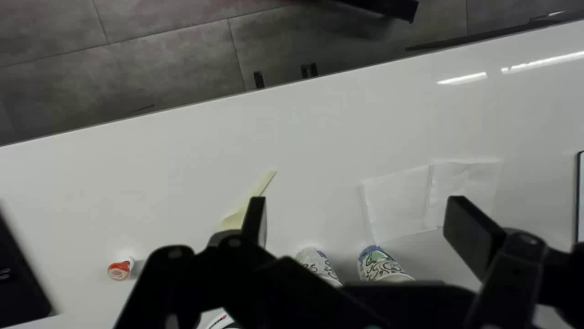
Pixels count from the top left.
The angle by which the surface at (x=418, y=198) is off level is 1 deg.
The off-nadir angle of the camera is 17 deg.
